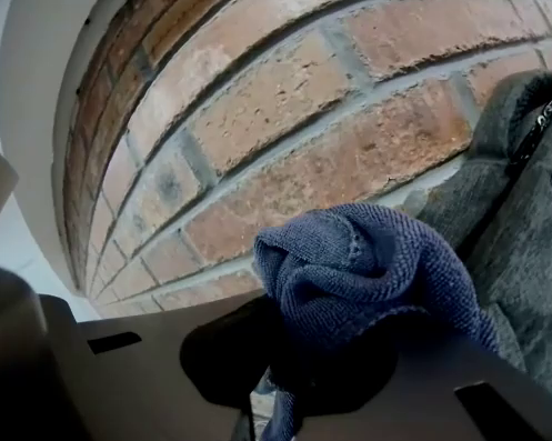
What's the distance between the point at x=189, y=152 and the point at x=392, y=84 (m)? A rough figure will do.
0.14 meters.
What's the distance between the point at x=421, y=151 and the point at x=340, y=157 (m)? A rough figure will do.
0.05 meters.
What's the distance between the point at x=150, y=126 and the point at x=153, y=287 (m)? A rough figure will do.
0.23 meters.
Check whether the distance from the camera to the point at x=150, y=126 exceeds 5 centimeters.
Yep.
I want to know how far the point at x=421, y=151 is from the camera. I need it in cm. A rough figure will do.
7 centimeters.
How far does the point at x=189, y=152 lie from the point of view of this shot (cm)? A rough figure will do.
11 centimeters.
